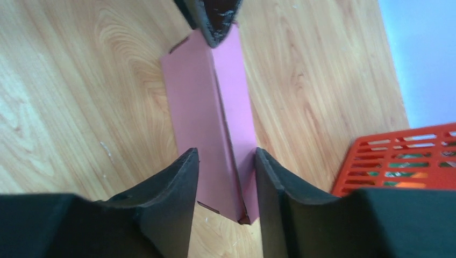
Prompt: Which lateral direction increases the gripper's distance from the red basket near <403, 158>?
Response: Left

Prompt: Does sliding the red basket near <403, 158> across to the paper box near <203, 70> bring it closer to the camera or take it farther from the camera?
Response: Closer

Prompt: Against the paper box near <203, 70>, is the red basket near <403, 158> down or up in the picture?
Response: Down

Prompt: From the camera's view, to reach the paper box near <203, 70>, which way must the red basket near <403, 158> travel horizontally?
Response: Left

